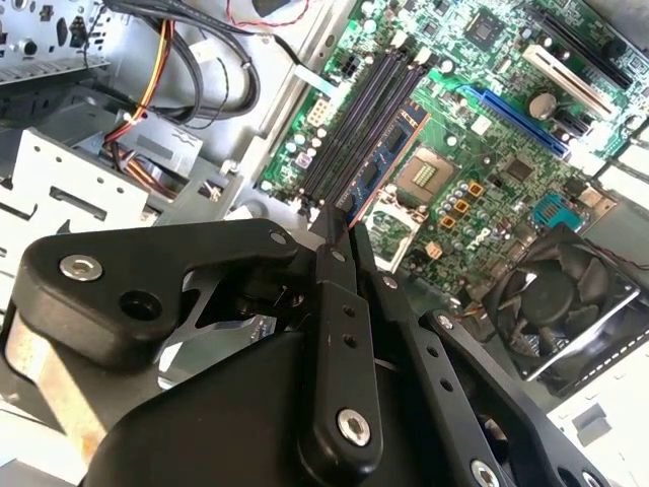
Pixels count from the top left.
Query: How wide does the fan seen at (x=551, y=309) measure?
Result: 9.2 cm
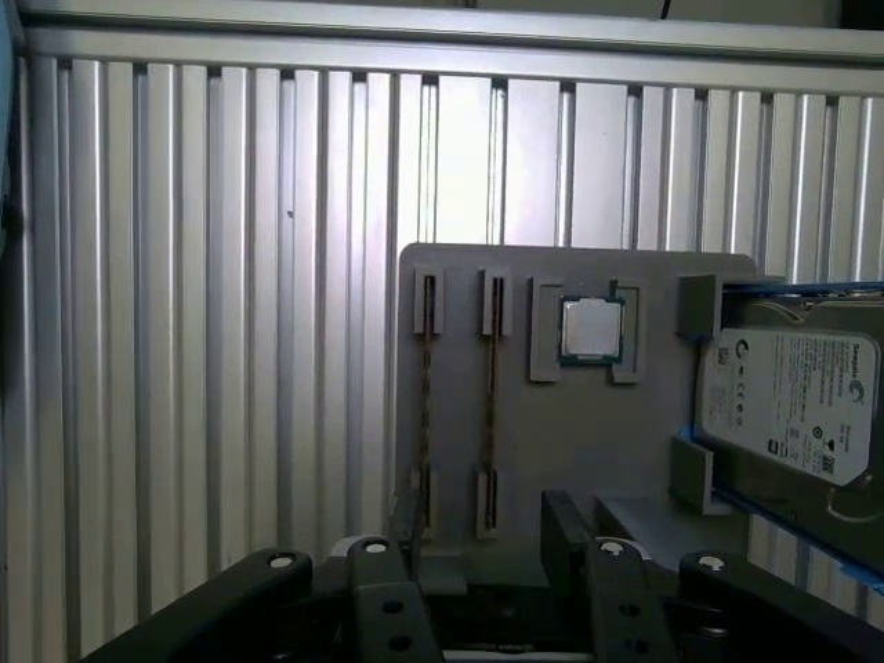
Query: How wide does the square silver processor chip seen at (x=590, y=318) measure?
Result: 3.3 cm
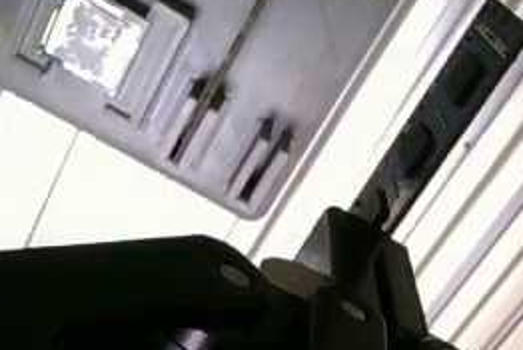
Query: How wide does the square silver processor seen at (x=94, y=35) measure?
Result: 3.8 cm
